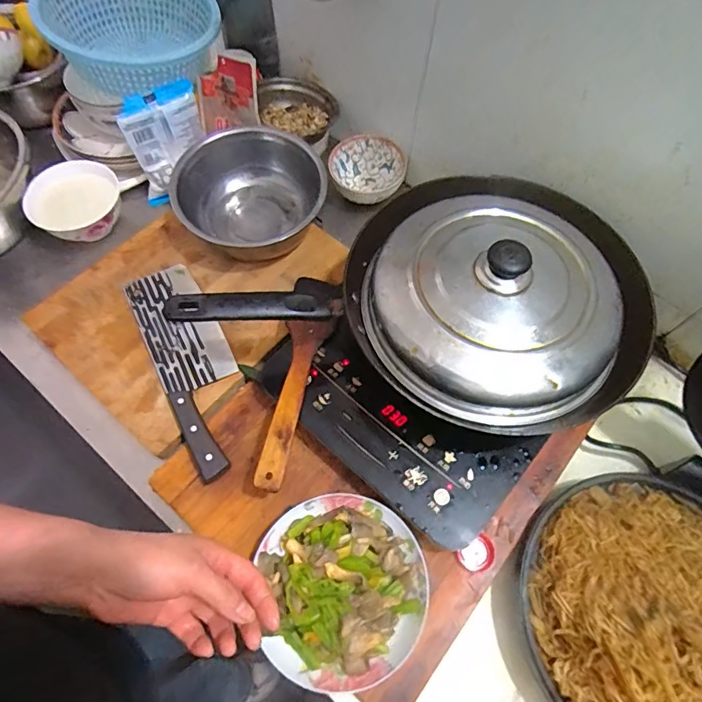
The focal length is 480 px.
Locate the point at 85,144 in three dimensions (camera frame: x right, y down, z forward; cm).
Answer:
(-42.1, -32.9, 75.5)

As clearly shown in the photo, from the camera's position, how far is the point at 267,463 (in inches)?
19.62

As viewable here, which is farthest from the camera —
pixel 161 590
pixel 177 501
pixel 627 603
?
pixel 177 501

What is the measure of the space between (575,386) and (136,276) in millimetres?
572

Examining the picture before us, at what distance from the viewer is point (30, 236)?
0.704m

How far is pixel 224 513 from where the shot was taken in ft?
1.753

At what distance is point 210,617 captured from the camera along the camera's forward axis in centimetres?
37.4

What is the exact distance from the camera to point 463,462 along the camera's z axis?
0.513 meters

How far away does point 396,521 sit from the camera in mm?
512

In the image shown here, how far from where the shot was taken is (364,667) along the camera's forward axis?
1.476 ft

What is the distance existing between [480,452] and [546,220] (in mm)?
266

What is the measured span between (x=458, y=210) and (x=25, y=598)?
0.507m

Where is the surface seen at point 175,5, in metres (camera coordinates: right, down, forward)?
(-0.270, -0.532, 0.731)

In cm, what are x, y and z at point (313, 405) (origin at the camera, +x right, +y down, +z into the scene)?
(-4.2, 6.2, 53.7)

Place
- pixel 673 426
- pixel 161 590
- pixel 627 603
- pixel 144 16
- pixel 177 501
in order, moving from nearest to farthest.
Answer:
pixel 161 590 → pixel 627 603 → pixel 177 501 → pixel 673 426 → pixel 144 16

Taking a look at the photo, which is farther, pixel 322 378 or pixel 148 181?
pixel 148 181

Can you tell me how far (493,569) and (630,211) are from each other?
1.422ft

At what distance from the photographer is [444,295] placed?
1.557 ft

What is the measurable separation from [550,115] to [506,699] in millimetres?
643

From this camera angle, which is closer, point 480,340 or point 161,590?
point 161,590

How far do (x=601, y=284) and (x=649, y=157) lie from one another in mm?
149

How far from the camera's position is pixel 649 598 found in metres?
0.454

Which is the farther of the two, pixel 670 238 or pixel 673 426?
pixel 673 426
